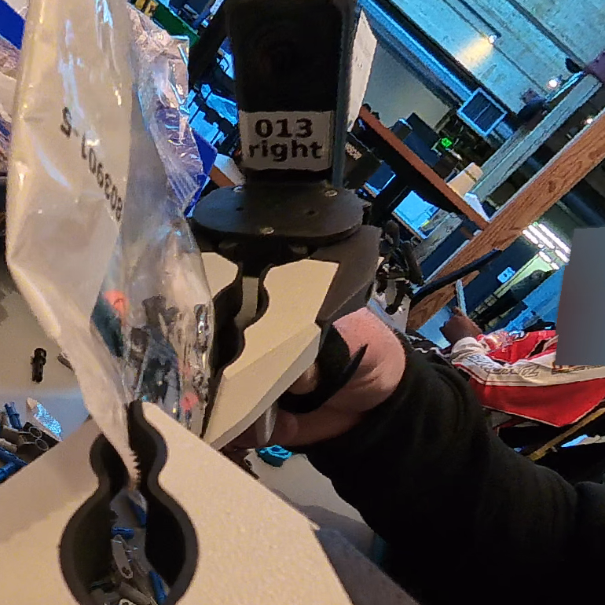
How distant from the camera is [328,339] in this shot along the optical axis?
0.265m

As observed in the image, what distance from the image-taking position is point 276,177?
1.061 feet

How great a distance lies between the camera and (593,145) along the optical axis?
407.8 centimetres

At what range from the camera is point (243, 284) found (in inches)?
11.26
